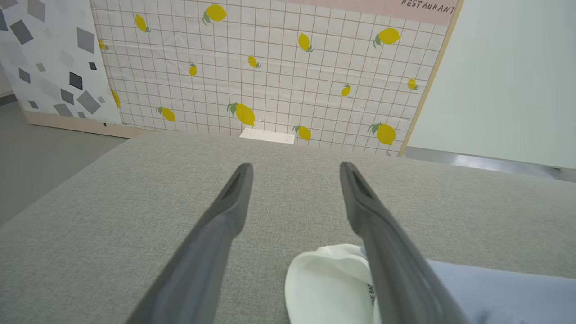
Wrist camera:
Which is the more distant of the surface at (265,56) and the surface at (421,216)?
surface at (265,56)
Which is the more distant of the surface at (436,219) and the surface at (442,44)?
surface at (442,44)
Which is the more distant of the surface at (438,241) and the surface at (455,48)?
surface at (455,48)
How far apart are the surface at (421,216) and the surface at (265,56) in real space, point to point? Give it in millimeters.
709
Straight-line distance, the surface at (455,48) to the surface at (467,38)? Give it in millimeters.
52
